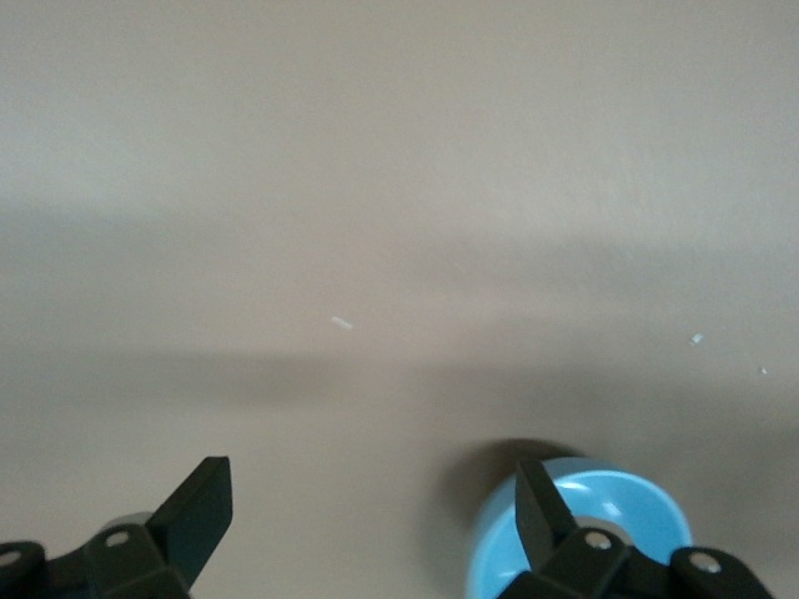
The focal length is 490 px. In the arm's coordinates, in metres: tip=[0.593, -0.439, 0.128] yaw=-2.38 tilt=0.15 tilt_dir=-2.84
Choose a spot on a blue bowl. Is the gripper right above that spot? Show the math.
Blue bowl: at (611, 517)
Where the gripper would land: (357, 375)
Error right in the picture ≈ 0.154 m
Error up in the picture ≈ -0.093 m
Picture right, in the arm's axes = (cos(yaw), sin(yaw)) = (cos(-2.38), sin(-2.38)) = (-0.724, -0.690)
Picture up, in the arm's axes = (-sin(yaw), cos(yaw)) = (0.690, -0.724)
Move = error right × picture right + error up × picture up = 0.154 × (-0.724, -0.690) + (-0.093) × (0.690, -0.724) = (-0.176, -0.039) m
New position = tip + move = (0.593, -0.439) + (-0.176, -0.039) = (0.417, -0.478) m
Length of the move = √((-0.176)² + (-0.039)²) = 0.180 m
Lined up (within 0.02 m)? 0.180 ≥ 0.02, so no
